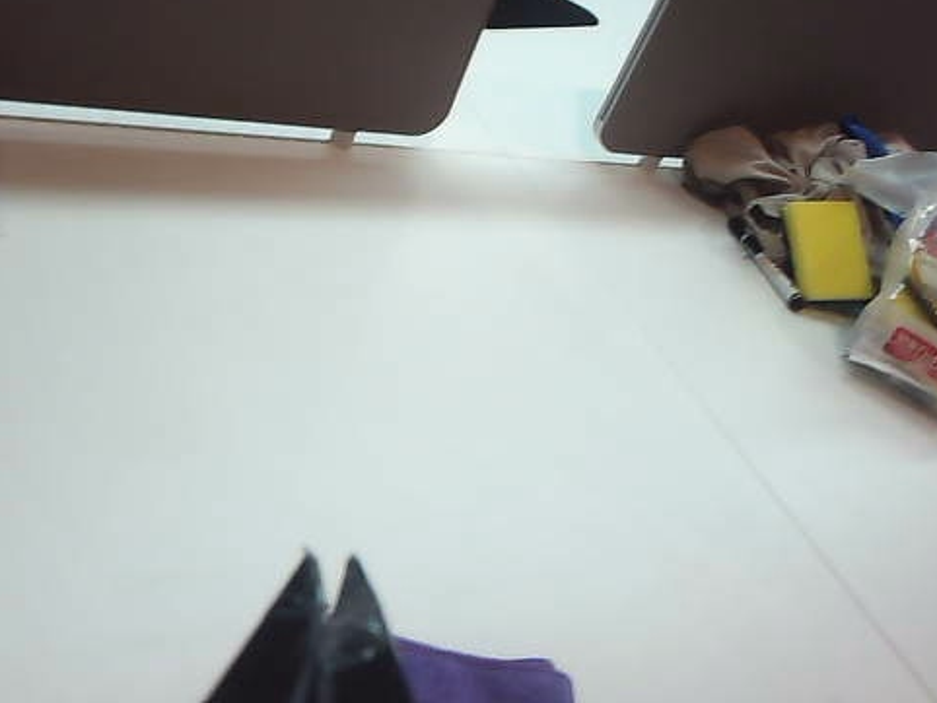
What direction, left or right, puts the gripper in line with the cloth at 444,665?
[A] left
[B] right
B

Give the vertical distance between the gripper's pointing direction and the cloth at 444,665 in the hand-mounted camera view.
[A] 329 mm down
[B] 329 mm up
A

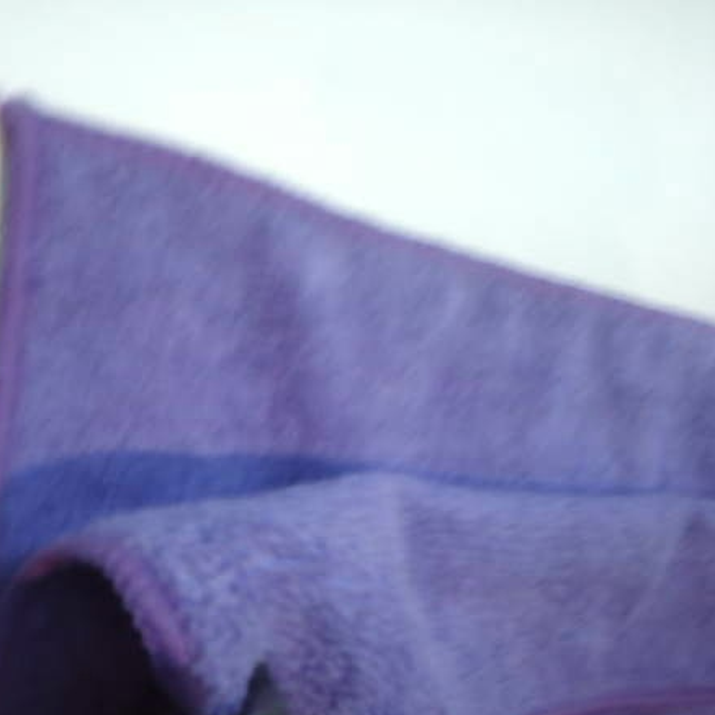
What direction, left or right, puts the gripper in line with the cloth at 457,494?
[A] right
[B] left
A

